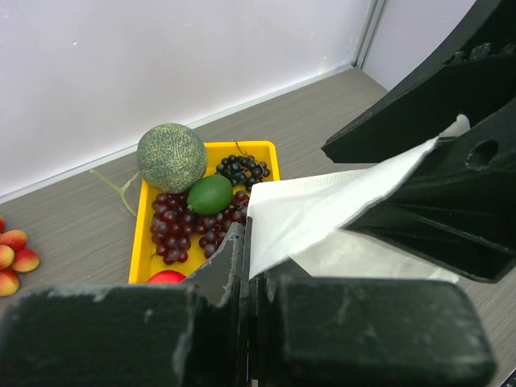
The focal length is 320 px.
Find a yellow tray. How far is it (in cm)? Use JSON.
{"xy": [146, 264], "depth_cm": 50.9}
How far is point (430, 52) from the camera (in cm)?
74.6
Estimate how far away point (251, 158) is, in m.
0.62
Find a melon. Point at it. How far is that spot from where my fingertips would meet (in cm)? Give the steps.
Where the fingertips would meet: pixel (251, 234), depth ≈ 14.9 cm
Melon: pixel (171, 153), depth ≈ 49.7 cm
Ahead = object depth - fingertip depth = 49.7 - 14.9 = 34.8 cm
Right of the fingertips ≈ -13.4 cm
Down from the fingertips ≈ -8.3 cm
Straight-line distance = √(ahead² + right² + down²) = √(34.8² + (-13.4)² + (-8.3)²) = 38.2 cm
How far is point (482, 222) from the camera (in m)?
0.12
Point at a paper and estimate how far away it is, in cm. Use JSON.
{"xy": [330, 207], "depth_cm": 11.8}
